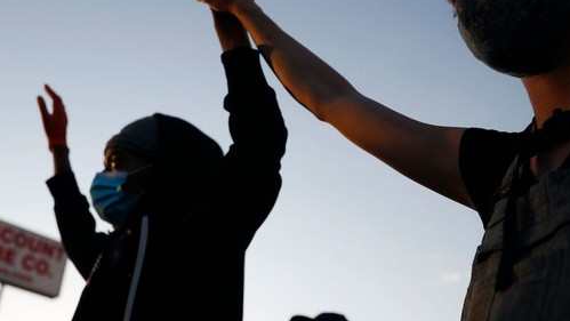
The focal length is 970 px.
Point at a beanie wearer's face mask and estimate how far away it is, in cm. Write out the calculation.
Location: (114, 195)
Edges: (110, 223), (119, 171)
Size in pixels = sqrt((119 - 110)^2 + (223 - 171)^2) = 53 px
True size ≈ 10.9 cm
Distance = focal length * true size / size in pixels = 970 * 10.9 / 53 = 199.5 cm
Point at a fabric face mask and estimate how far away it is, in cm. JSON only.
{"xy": [520, 15], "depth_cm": 120.6}
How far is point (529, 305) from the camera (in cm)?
106.5
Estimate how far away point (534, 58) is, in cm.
119.4
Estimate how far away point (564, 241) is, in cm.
107.1
